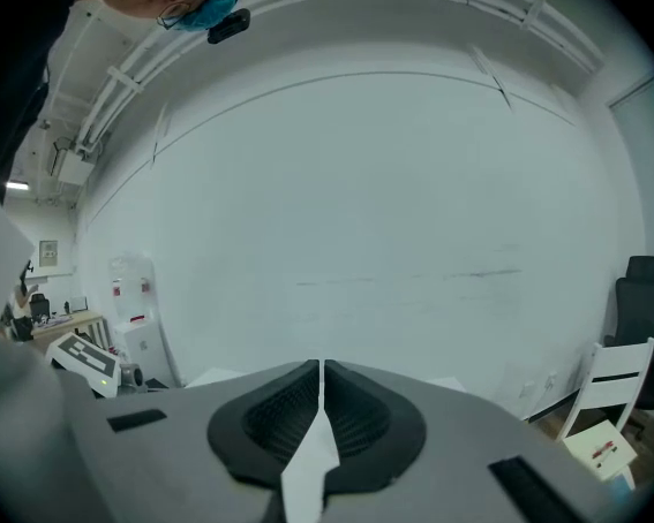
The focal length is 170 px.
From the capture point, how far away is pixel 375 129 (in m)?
0.64

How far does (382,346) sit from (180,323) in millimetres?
1148

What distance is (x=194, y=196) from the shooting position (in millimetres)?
806

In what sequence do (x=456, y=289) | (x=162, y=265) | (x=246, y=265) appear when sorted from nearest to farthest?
(x=456, y=289), (x=246, y=265), (x=162, y=265)

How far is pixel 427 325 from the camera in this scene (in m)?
0.62

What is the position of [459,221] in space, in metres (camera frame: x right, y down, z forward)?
(0.520, -0.162, 0.592)

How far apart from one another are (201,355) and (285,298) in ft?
2.30

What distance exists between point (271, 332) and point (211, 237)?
0.56 metres

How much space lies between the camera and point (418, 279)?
625mm

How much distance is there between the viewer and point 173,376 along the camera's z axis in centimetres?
87.9

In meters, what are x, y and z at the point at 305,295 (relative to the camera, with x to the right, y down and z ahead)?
(-0.089, 0.139, 0.699)

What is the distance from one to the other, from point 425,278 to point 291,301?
544 millimetres

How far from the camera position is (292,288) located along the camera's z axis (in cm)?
70.8

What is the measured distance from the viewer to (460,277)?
59.3cm

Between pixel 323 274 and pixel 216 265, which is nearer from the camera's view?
pixel 323 274

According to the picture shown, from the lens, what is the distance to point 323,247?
2.249ft

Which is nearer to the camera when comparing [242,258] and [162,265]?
[242,258]

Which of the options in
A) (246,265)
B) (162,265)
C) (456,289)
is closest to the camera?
(456,289)

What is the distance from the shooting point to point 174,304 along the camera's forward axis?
0.85 meters

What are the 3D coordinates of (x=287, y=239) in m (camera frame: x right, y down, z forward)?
(-0.162, -0.094, 0.710)

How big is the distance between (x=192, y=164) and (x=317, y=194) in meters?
0.83

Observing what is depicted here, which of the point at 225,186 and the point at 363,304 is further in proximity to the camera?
the point at 225,186

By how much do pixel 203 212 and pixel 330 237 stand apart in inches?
27.26
